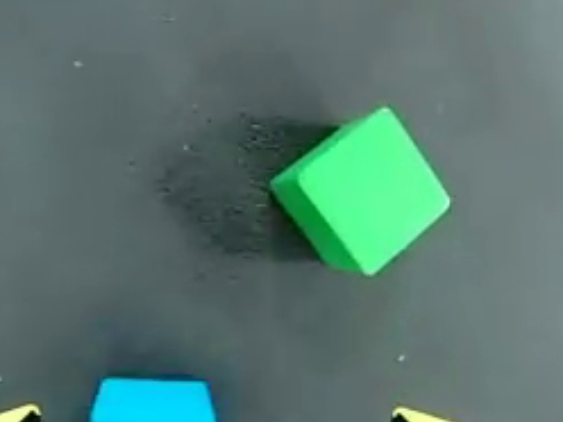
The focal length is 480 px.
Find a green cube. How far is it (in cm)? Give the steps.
Position in the image: (362, 196)
Endpoints: (324, 140), (404, 248)
Size in the image = √((404 - 324)² + (248 - 140)²) = 134 px
True size ≈ 3.1 cm
Depth = focal length × true size / size in the image = 480 × 3.1 / 134 = 11.1 cm
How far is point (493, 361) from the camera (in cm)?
14.4
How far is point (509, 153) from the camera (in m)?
0.140
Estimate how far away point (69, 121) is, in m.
0.127
